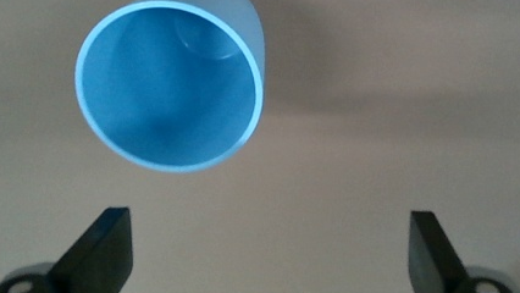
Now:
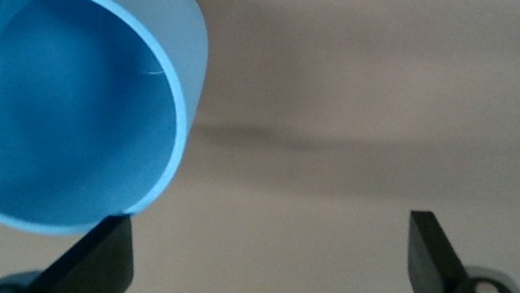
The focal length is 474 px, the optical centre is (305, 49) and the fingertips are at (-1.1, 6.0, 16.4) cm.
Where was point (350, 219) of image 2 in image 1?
[376, 156]
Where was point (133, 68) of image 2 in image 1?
[203, 56]
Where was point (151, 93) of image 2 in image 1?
[220, 74]
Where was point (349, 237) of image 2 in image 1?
[375, 171]
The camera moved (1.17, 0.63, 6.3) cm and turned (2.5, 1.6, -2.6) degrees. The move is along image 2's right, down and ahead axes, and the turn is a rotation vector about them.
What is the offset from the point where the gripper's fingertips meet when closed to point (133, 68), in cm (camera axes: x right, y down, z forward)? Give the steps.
In image 1: (203, 56)
Lens distortion: small
Corrected for the turn = (203, 56) rotated by (-2.5, -1.6, 2.6) degrees = (188, 72)
Shift in x = 188 - 133 = 55 px
Pixels from centre = 188 - 305 = -117 px
Depth = (focal length * move right - pixels from centre * move ahead) / shift = (474 * 1.17 - (-117) * 6.3) / 55 = (554.58 - (-737.1)) / 55 = 1291.68 / 55 = 23.5 cm
Right of the camera = (x - centre x) * depth / focal length = (133 - 305) * 23.5 / 474 = -8.5 cm
Down from the camera = (y - centre y) * depth / focal length = (68 - 49) * 23.5 / 474 = 0.9 cm
Offset = (right, down, depth) - fingertips = (-8.5, 0.9, 23.5) - (-1.1, 6.0, 16.4) = (-7.4, -5.1, 7.1) cm
Would closing now pinch that exact spot? no
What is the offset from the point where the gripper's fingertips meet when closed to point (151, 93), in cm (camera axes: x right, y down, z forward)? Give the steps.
In image 1: (220, 74)
Lens distortion: small
Corrected for the turn = (220, 74) rotated by (-2.5, -1.6, 2.6) degrees = (204, 91)
Shift in x = 204 - 151 = 53 px
Pixels from centre = 204 - 305 = -101 px
Depth = (focal length * move right - pixels from centre * move ahead) / shift = (474 * 1.17 - (-101) * 6.3) / 53 = (554.58 - (-636.3)) / 53 = 1190.88 / 53 = 22.5 cm
Right of the camera = (x - centre x) * depth / focal length = (151 - 305) * 22.5 / 474 = -7.3 cm
Down from the camera = (y - centre y) * depth / focal length = (93 - 49) * 22.5 / 474 = 2.1 cm
Offset = (right, down, depth) - fingertips = (-7.3, 2.1, 22.5) - (-1.1, 6.0, 16.4) = (-6.2, -3.9, 6.1) cm
Would closing now pinch that exact spot? no
